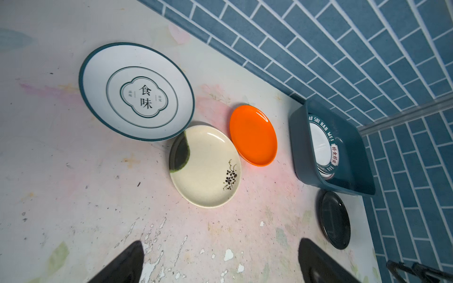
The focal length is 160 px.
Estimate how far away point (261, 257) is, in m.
0.328
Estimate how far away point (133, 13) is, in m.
0.335
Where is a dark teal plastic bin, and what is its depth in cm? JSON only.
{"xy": [351, 181], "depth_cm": 58.4}
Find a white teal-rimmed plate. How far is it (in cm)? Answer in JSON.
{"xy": [136, 89], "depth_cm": 29.2}
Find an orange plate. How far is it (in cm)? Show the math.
Location: (253, 138)
Edges: (237, 107), (269, 163)
Apparent size = sqrt((269 - 237)^2 + (163 - 107)^2) = 64 px
Physical size ≈ 15.2 cm
Depth = focal length * physical size / apparent size = 160 * 15.2 / 64 = 38.0 cm
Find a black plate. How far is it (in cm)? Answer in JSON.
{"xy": [332, 213], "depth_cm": 48.3}
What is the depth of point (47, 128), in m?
0.217
